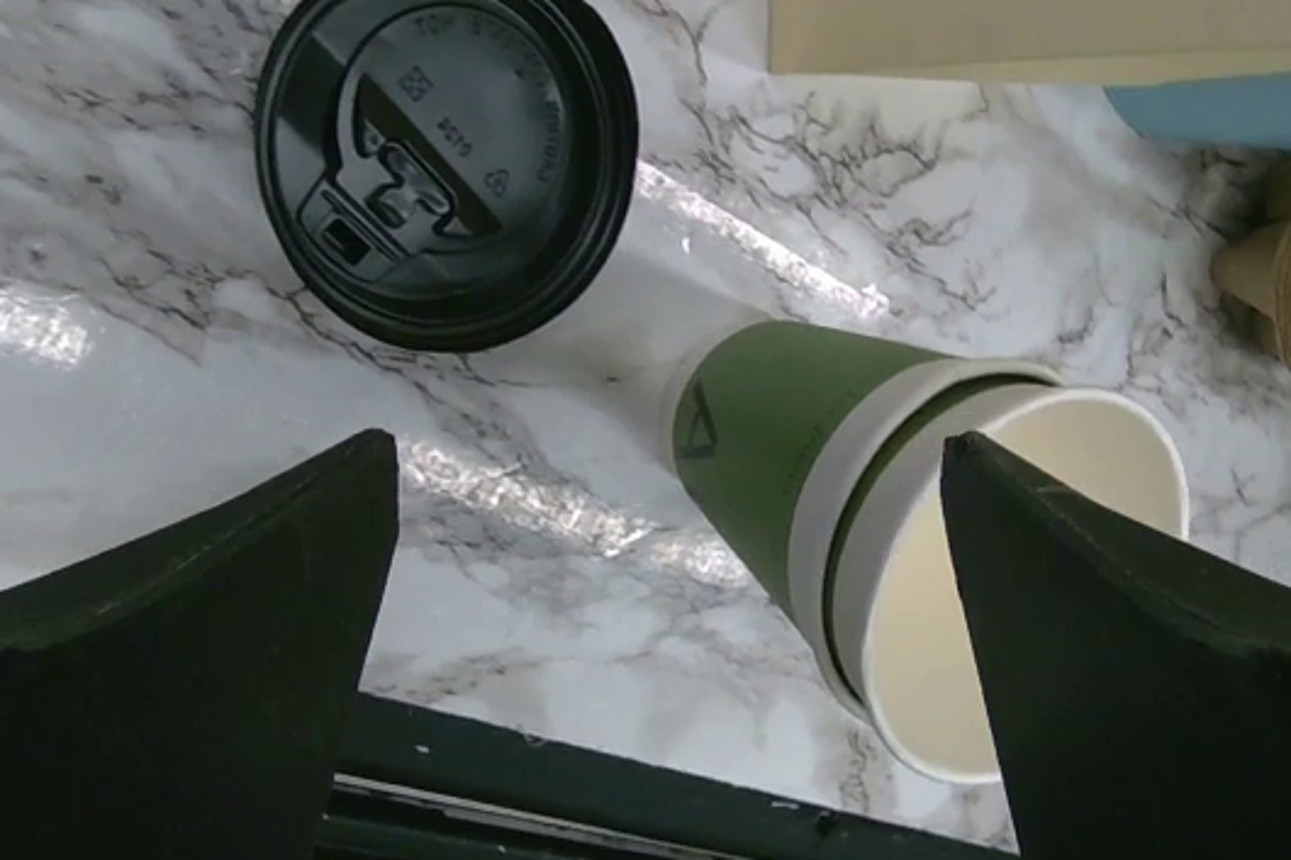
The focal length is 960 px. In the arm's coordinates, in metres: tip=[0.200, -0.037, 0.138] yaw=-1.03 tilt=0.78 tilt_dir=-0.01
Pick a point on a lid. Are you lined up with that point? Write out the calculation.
Lid: pixel (446, 115)
Going straight down, the gripper lands at: (498, 323)
Gap right in the picture ≈ -0.008 m
Gap up in the picture ≈ 0.050 m
Picture right, in the arm's axes = (cos(yaw), sin(yaw)) = (cos(-1.03), sin(-1.03)) = (0.515, -0.857)
Picture up, in the arm's axes = (-sin(yaw), cos(yaw)) = (0.857, 0.515)
Move = gap right * picture right + gap up * picture up = -0.008 * (0.515, -0.857) + 0.050 * (0.857, 0.515) = (0.039, 0.033) m
Target = tip + move = (0.200, -0.037) + (0.039, 0.033) = (0.239, -0.004) m
Length of the move = sqrt(0.039^2 + 0.033^2) = 0.051 m
Lined up (within 0.02 m)? 0.051 >= 0.02, so no
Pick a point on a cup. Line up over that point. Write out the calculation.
Cup: pixel (809, 432)
Going straight down, the gripper lands at: (498, 323)
Gap right in the picture ≈ 0.053 m
Gap up in the picture ≈ -0.018 m
Picture right, in the arm's axes = (cos(yaw), sin(yaw)) = (cos(-1.03), sin(-1.03)) = (0.515, -0.857)
Picture up, in the arm's axes = (-sin(yaw), cos(yaw)) = (0.857, 0.515)
Move = gap right * picture right + gap up * picture up = 0.053 * (0.515, -0.857) + (-0.018) * (0.857, 0.515) = (0.012, -0.055) m
Target = tip + move = (0.200, -0.037) + (0.012, -0.055) = (0.212, -0.092) m
Length of the move = sqrt(0.012^2 + (-0.055)^2) = 0.056 m
Lined up already (within 0.02 m)? 0.056 >= 0.02, so no
